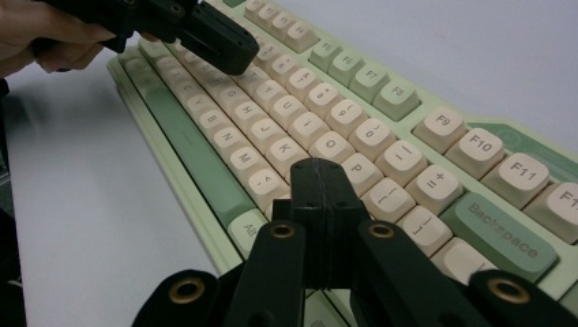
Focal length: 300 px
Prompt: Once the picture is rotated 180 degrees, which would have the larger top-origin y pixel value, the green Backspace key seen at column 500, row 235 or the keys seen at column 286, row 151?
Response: The keys.

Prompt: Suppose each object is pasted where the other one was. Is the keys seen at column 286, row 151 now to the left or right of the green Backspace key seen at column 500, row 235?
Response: Right.

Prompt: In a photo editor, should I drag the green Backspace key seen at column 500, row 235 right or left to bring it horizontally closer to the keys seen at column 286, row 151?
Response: Left.

